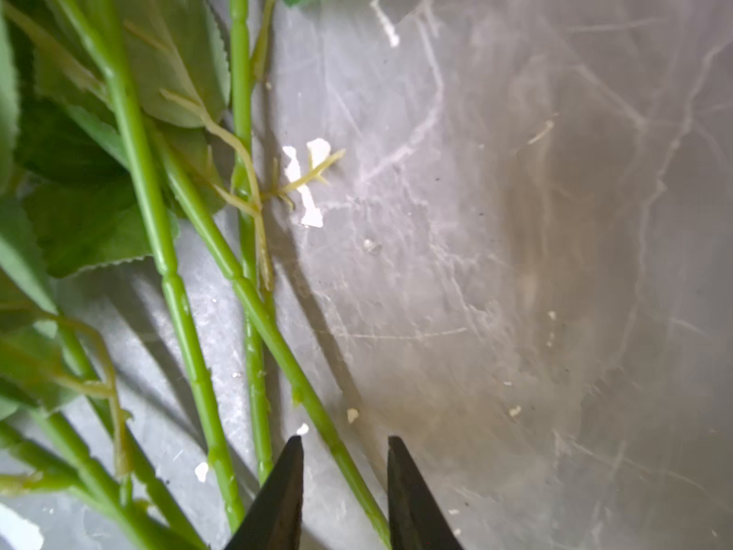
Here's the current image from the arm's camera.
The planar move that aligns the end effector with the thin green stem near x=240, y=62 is one inch to the left and four inches up.
